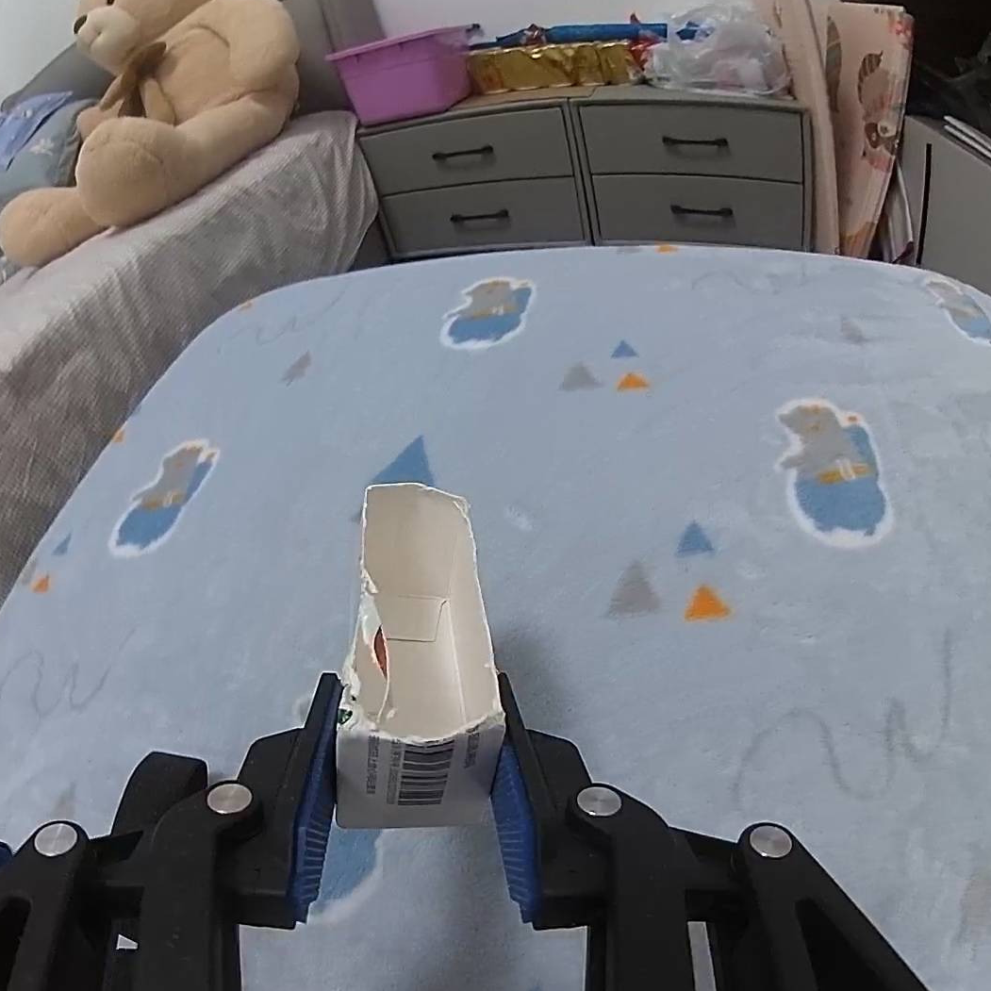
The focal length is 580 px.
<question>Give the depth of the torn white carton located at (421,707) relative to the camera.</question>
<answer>0.098 m, roughly.</answer>
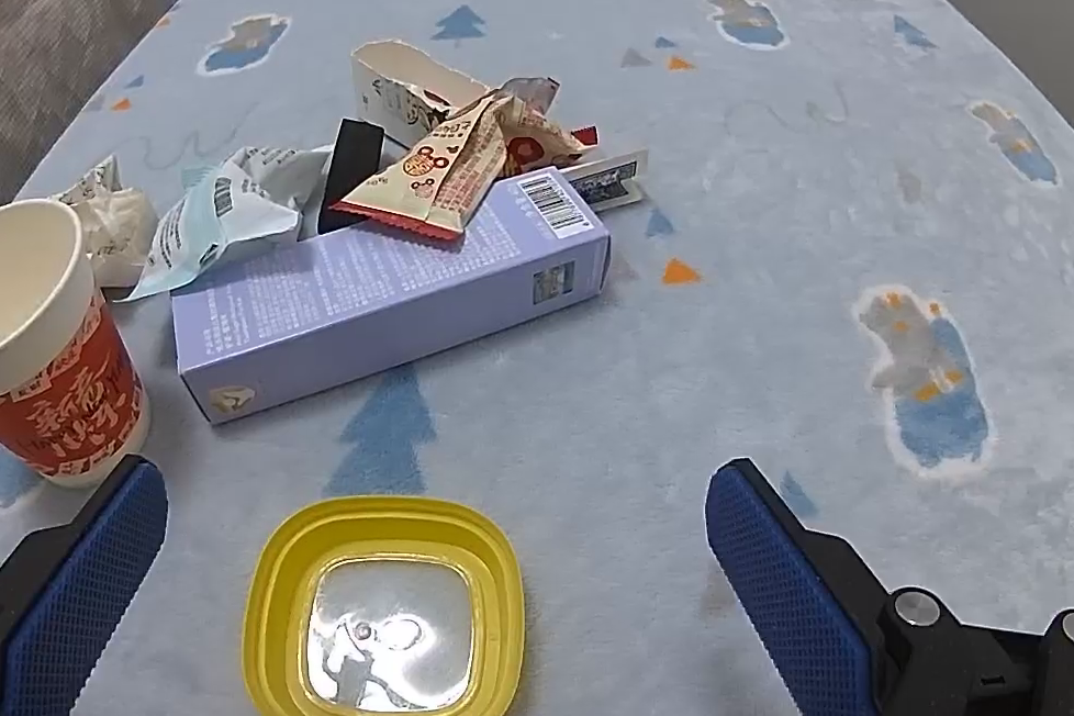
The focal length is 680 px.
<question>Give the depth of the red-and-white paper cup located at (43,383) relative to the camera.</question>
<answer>0.165 m, roughly.</answer>
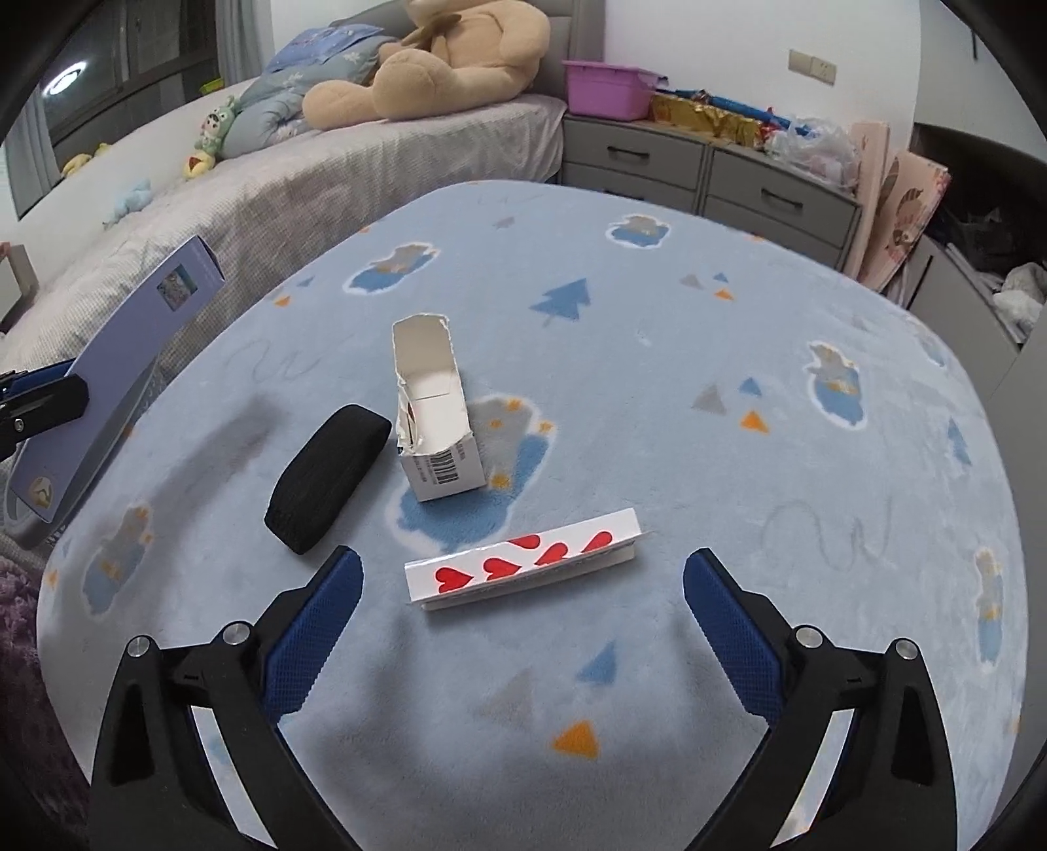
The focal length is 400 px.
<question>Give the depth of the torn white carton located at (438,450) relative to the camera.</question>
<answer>0.136 m, roughly.</answer>
